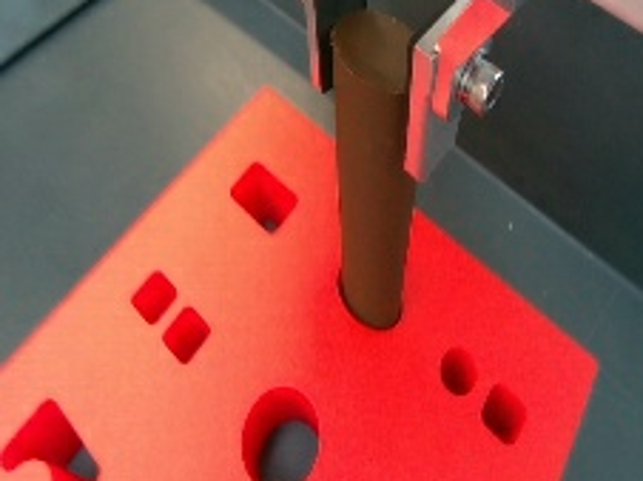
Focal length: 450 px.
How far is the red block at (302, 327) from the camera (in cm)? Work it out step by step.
Actual span ≈ 25.8 cm
Edge pixels: (44, 327), (553, 327)
Apparent span = 553 − 44 = 509 px
Distance from the camera = focal length × actual span ÷ apparent span = 450 × 25.8 ÷ 509 = 22.8 cm
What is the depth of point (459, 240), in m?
0.306
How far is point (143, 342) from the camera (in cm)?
21.7
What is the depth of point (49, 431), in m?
0.212
